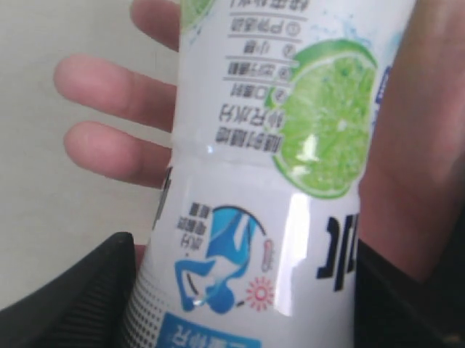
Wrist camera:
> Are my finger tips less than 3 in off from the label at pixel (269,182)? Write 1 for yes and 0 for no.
1
